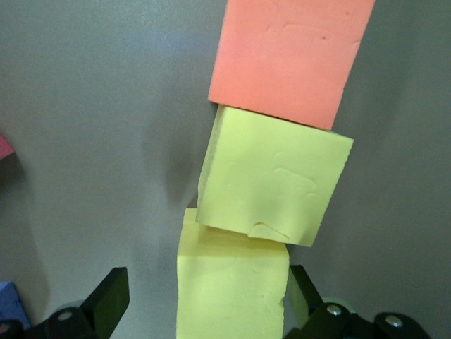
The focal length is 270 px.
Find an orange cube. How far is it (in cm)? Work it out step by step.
Location: (289, 60)
Edge pixels: (221, 33), (352, 65)
Apparent size = sqrt((352 - 221)^2 + (65 - 33)^2) = 135 px
Actual size ≈ 5.8 cm
Distance from the camera = focal length * actual size / apparent size = 270 * 5.8 / 135 = 11.6 cm
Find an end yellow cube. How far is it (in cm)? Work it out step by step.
Location: (233, 289)
Edge pixels: (177, 273), (287, 274)
Apparent size = sqrt((287 - 177)^2 + (274 - 273)^2) = 110 px
Actual size ≈ 5.7 cm
Distance from the camera = focal length * actual size / apparent size = 270 * 5.7 / 110 = 14.0 cm
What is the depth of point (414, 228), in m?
0.210
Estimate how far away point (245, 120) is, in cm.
12.2
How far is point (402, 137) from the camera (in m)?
0.189
